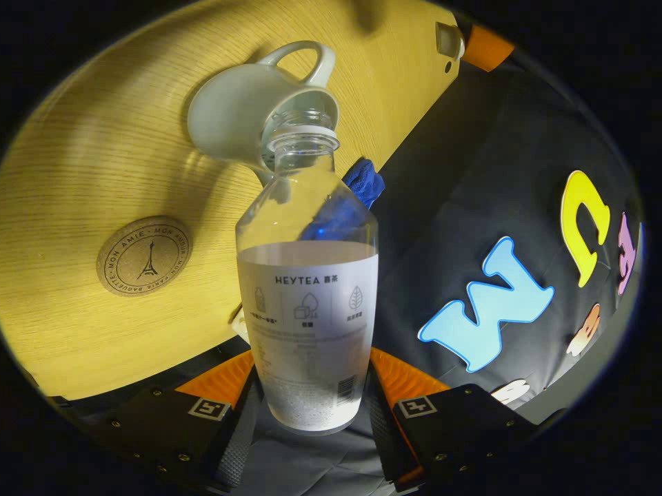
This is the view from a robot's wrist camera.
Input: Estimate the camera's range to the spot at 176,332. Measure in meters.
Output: Around 0.254 meters.
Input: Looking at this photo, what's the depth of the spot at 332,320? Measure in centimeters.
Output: The spot at 332,320 sits about 7.6 centimeters away.
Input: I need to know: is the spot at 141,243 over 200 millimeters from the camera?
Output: No
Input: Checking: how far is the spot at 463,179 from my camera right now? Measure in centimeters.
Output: I'd say 40.2 centimeters.
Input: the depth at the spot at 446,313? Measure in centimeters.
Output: Approximately 43.5 centimeters.
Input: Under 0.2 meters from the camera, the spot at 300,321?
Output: Yes
